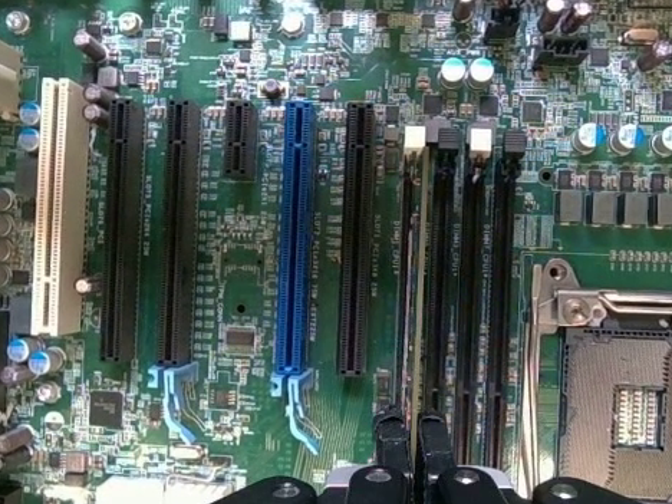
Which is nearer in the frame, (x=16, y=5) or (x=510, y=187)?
(x=510, y=187)

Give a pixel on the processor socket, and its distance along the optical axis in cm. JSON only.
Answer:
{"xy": [641, 404], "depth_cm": 17.9}

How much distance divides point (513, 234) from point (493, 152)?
28 millimetres

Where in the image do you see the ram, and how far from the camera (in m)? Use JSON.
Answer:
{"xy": [408, 296], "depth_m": 0.191}

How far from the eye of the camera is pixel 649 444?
7.03 inches

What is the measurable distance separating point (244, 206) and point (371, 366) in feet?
0.232

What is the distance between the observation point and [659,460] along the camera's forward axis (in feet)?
0.584

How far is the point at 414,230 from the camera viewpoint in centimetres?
19.0

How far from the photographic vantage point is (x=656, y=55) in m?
0.175

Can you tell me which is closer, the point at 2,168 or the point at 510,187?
the point at 510,187

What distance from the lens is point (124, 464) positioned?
20.1 centimetres

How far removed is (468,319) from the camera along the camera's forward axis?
7.35 inches

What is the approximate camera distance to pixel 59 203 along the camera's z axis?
192 mm

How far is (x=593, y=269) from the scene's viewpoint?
0.184m

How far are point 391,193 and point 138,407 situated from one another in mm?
117

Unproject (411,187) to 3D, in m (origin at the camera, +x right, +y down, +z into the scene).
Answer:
(0.025, -0.022, 0.190)

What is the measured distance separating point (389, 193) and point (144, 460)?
128 mm

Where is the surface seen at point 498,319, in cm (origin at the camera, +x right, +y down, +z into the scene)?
(5.4, 2.3, 18.6)
